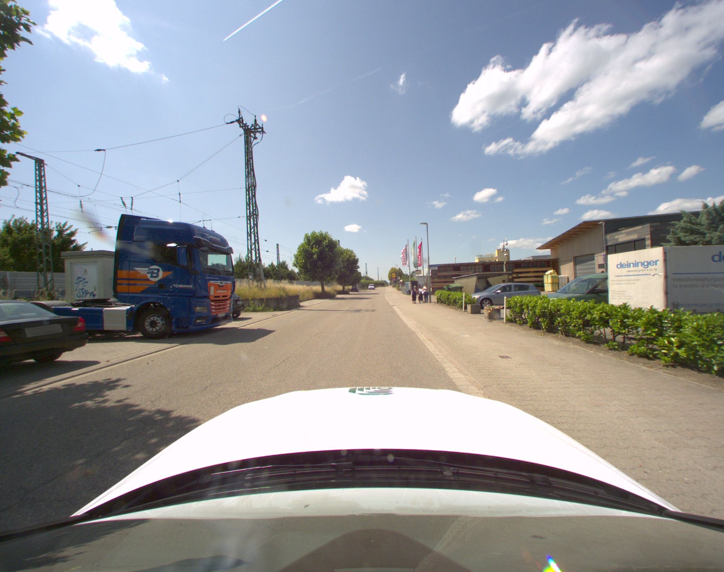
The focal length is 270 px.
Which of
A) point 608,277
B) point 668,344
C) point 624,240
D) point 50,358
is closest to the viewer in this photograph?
point 668,344

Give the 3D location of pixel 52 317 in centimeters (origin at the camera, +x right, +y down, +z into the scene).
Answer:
(-644, 66, 554)

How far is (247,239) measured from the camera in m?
20.5

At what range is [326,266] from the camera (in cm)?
3580

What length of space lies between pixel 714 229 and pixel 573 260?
36.6 metres

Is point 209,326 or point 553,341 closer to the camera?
point 553,341

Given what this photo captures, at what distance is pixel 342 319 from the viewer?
12.8m

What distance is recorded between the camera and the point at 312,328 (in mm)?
10233

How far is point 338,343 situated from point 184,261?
5.37 metres

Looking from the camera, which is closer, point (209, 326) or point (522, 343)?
point (522, 343)

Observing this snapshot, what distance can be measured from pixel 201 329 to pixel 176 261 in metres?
2.18

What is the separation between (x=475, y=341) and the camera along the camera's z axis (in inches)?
276

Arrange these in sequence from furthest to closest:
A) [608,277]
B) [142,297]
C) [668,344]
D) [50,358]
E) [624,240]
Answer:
[624,240] → [142,297] → [608,277] → [50,358] → [668,344]

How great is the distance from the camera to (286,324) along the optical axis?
444 inches

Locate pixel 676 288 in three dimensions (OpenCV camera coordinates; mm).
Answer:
(6528, 93, 5713)

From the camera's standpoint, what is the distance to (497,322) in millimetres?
10038

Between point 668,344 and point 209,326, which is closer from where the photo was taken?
point 668,344

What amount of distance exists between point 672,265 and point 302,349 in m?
8.32

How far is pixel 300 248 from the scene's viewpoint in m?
35.6

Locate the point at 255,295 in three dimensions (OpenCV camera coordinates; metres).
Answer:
(-7.55, 0.77, 18.32)

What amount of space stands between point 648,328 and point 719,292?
250 cm

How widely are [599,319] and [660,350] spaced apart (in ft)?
3.86

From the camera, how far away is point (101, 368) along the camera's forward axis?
5.37 m
